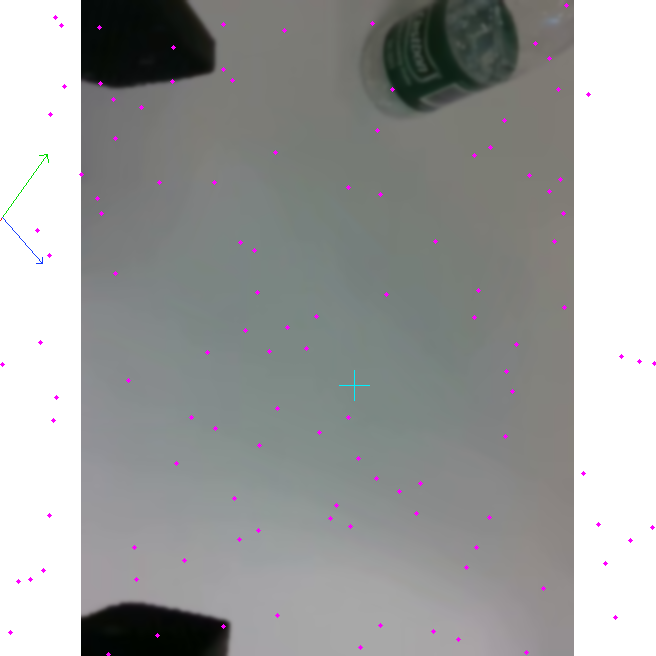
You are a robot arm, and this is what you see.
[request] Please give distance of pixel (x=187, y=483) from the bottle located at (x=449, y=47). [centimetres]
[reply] Around 26.1 centimetres, point to point.
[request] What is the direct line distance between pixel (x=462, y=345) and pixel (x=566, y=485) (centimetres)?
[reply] Roughly 16.9 centimetres in a straight line.
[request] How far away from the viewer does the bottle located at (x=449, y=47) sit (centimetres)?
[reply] The bottle located at (x=449, y=47) sits about 36.1 centimetres away.
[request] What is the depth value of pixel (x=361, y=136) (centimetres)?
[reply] The camera is 43.1 centimetres from pixel (x=361, y=136).
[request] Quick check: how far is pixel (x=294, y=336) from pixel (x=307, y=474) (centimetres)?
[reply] 8.3 centimetres or so.
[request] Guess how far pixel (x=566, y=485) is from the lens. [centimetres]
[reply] The depth is 57.0 centimetres.
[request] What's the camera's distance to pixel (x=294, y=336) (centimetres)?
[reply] That's 40.8 centimetres.
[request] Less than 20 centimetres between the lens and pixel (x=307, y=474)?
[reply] No.
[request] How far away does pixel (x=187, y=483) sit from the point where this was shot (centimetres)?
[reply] Somewhere near 37.1 centimetres.
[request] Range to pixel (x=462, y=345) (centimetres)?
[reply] It's 49.3 centimetres away.
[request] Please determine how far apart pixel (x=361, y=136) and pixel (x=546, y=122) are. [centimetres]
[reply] Roughly 18.3 centimetres.
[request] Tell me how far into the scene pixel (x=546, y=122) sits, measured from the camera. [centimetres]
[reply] About 53.7 centimetres from the camera.
